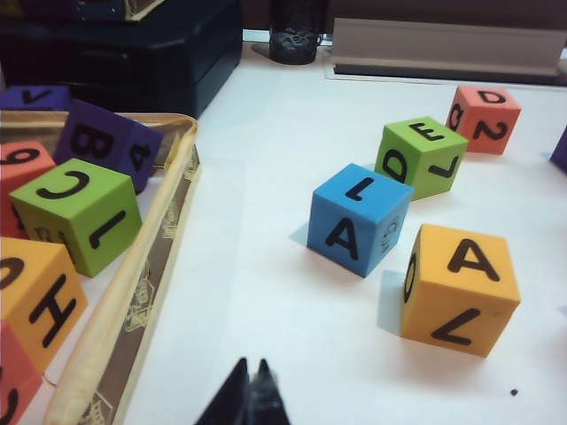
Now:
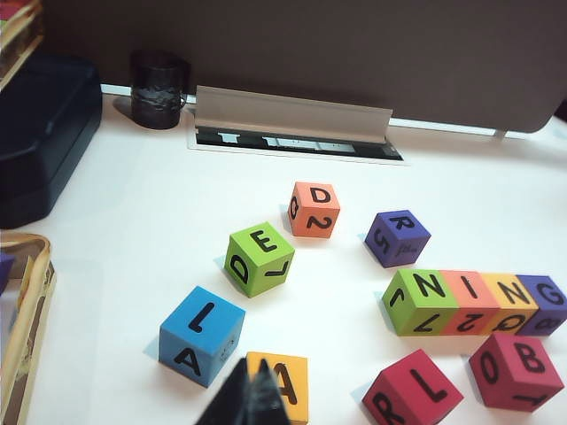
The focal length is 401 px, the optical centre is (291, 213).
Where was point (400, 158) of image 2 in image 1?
out of view
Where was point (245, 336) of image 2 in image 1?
[406, 233]
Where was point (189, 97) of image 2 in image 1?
[325, 37]
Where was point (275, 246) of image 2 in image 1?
[442, 136]
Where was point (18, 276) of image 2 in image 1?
[165, 165]
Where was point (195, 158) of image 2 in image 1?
[334, 86]
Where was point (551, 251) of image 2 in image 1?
out of view
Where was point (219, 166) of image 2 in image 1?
[359, 92]
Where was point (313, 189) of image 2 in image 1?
[481, 92]
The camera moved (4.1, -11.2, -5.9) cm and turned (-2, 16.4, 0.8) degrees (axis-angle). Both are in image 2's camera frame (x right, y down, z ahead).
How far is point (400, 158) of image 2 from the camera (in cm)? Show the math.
Match in image 1: out of view, so can't triangulate
Estimated depth ~ 74.5 cm
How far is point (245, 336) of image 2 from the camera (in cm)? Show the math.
Match in image 1: (406, 233)
Lens distortion: small
Without the rotation = (406, 233) rotated by (2, -16.4, -0.8) degrees = (288, 218)
Shift in y = 218 - 336 = -118 px
Pixels from centre = 218 - 213 = 5 px
Depth = (focal length * move down - pixels from centre * move ahead) / shift = (401 * (-11.2) - 5 * (-5.9)) / (-118) = (-4491.2 - (-29.5)) / (-118) = -4461.7 / (-118) = 37.8 cm
